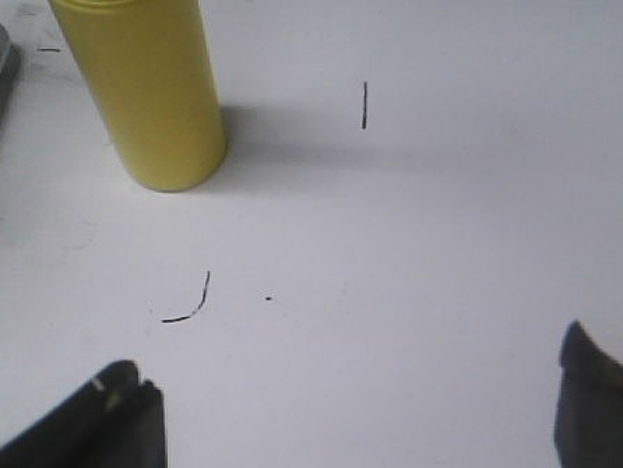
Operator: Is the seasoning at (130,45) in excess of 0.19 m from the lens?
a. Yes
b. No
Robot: a.
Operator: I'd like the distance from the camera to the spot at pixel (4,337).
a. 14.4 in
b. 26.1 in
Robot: a.
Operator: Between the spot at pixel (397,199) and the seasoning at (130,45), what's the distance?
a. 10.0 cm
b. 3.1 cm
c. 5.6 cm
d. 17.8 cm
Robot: d.
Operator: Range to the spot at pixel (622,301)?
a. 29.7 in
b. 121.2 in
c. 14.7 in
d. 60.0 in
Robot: c.
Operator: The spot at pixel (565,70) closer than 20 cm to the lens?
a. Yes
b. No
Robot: b.
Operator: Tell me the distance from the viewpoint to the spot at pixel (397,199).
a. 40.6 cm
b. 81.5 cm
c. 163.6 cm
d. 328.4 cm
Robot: a.
